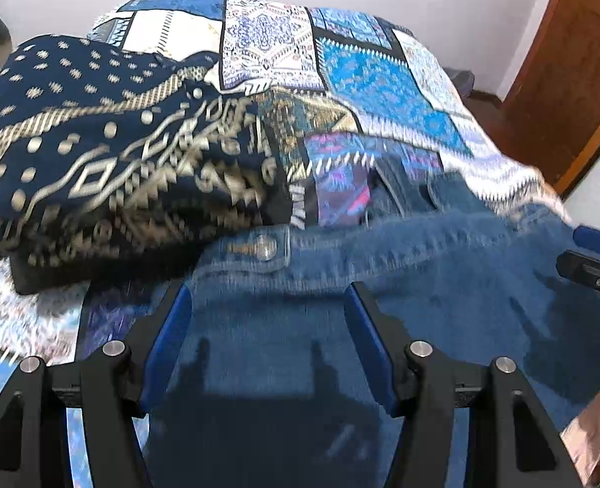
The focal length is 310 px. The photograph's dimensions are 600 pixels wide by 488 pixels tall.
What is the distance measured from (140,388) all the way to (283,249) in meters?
0.143

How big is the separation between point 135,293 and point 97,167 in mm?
136

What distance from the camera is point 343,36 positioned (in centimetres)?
49.8

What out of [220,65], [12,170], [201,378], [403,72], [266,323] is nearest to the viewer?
[12,170]

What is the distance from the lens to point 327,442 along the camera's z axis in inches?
6.28

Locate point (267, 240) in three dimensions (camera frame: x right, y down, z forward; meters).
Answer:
(-0.021, -0.002, 0.199)

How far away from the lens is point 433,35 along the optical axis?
1.280 m

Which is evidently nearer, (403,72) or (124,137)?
(124,137)

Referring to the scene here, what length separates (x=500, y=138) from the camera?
5.013ft

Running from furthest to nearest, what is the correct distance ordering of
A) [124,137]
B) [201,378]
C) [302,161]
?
[302,161]
[201,378]
[124,137]

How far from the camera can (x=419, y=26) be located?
122.9cm

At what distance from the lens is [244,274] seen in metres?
0.189

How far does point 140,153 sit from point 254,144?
6.6 cm

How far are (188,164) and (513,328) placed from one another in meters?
0.298

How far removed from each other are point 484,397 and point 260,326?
15.7cm

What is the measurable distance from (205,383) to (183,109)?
185 mm

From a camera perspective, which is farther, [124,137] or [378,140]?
[378,140]

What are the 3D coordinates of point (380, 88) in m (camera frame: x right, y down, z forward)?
(0.153, -0.276, 0.491)

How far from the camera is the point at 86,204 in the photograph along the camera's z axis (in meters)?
0.119

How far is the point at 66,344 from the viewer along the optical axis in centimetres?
17.9

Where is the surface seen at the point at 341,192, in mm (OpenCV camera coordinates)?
(38, -46, 274)

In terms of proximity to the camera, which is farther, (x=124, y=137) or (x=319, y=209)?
(x=319, y=209)

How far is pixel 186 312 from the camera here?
4.09 inches
